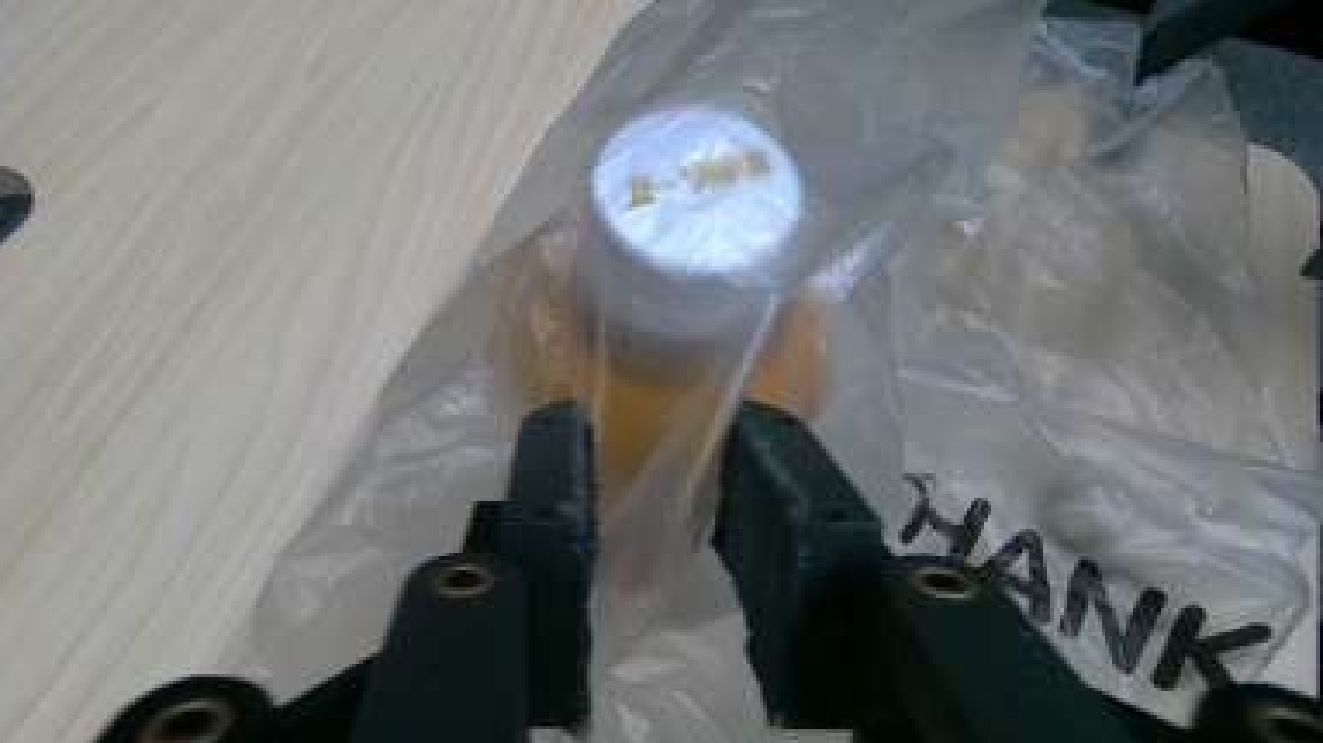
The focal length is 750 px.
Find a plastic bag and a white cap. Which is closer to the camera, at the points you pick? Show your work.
Plastic bag: pixel (1107, 475), depth ~ 23.9 cm
White cap: pixel (678, 267), depth ~ 8.2 cm
Comparison: 8.2 < 23.9
Answer: white cap
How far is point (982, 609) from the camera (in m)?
0.066
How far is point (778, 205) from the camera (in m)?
0.084
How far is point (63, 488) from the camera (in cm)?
25.3
